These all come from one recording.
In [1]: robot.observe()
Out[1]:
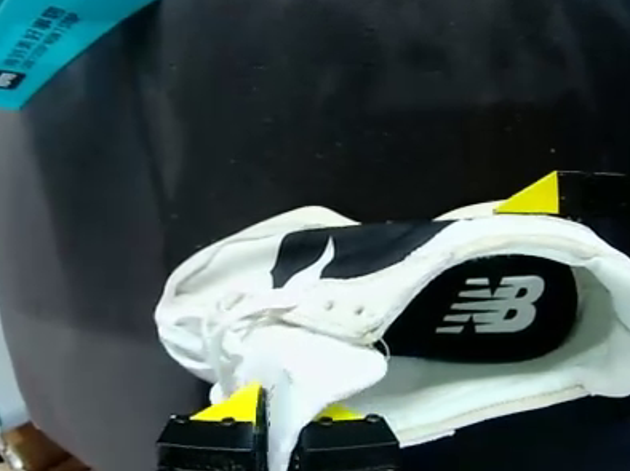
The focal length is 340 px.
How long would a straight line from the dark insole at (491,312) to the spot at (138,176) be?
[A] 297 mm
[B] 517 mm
[A] 297 mm
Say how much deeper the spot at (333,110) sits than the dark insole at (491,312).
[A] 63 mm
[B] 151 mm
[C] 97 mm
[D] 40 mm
[A] 63 mm
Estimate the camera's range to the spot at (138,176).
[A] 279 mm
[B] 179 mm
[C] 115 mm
[A] 279 mm
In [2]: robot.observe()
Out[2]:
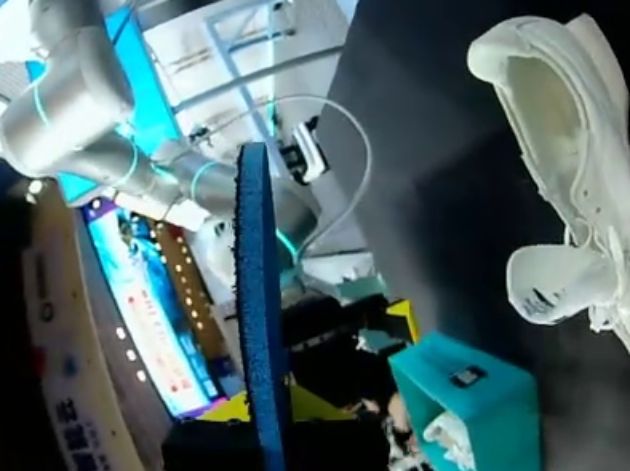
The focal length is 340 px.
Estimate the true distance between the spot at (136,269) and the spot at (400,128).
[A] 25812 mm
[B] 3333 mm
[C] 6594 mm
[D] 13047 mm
[C] 6594 mm
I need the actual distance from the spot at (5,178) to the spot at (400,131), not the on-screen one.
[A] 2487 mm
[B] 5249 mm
[B] 5249 mm
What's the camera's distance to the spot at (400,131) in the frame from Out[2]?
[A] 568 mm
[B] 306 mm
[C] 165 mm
[A] 568 mm
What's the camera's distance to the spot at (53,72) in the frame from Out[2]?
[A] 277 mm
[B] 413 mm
[A] 277 mm
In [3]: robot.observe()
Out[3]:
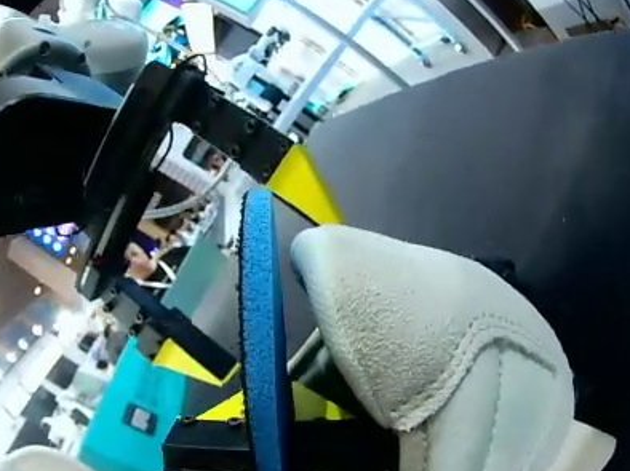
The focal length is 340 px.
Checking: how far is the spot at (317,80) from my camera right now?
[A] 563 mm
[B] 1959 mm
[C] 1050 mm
[B] 1959 mm
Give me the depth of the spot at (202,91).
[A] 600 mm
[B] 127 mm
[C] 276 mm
[B] 127 mm
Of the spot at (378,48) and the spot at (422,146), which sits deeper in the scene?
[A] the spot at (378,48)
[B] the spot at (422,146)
[A] the spot at (378,48)
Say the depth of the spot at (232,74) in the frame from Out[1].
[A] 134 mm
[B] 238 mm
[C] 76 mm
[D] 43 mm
[B] 238 mm
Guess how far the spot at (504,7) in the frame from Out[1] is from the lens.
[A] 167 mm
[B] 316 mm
[A] 167 mm
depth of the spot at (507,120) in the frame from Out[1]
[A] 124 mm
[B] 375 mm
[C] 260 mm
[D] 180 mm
[D] 180 mm
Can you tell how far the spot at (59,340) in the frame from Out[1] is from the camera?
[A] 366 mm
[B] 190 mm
[A] 366 mm
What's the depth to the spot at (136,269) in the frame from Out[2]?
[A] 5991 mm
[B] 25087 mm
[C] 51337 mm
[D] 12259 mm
[A] 5991 mm
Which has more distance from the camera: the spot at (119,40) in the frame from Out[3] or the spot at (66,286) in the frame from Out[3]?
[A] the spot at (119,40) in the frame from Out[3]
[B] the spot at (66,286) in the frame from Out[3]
[B] the spot at (66,286) in the frame from Out[3]
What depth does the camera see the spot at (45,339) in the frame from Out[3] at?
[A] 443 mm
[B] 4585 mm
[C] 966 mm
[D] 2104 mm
[B] 4585 mm
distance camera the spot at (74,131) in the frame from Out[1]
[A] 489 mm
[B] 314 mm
[B] 314 mm
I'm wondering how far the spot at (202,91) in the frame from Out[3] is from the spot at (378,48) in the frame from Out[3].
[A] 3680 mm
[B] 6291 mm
[A] 3680 mm
